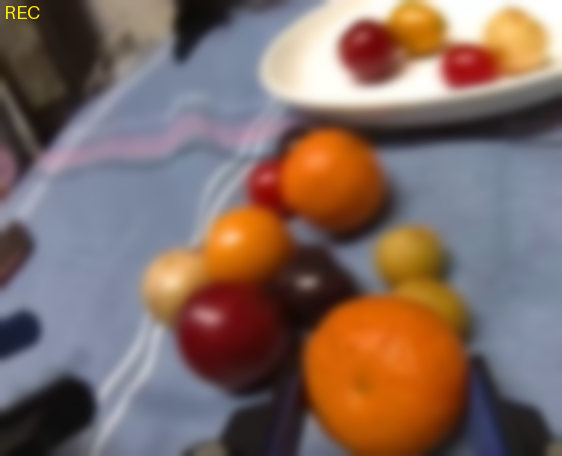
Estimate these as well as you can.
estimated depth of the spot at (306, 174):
0.18 m
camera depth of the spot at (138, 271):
0.25 m
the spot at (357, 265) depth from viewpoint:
0.18 m
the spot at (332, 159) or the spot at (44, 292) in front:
the spot at (332, 159)
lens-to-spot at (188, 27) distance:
0.58 m
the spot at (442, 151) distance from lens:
0.20 m
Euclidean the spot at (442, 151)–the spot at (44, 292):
0.28 m
